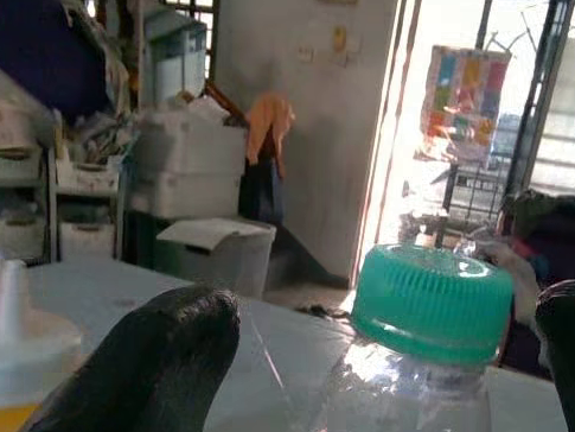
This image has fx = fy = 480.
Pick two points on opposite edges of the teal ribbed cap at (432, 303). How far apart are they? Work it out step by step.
Real size ≈ 3.0 cm
Opposite edges: (358, 282), (505, 324)
Apparent size = √((505 − 358)² + (324 − 282)²) = 153 px
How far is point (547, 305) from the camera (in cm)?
9.2
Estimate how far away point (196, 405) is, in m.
0.080
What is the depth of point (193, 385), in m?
0.077
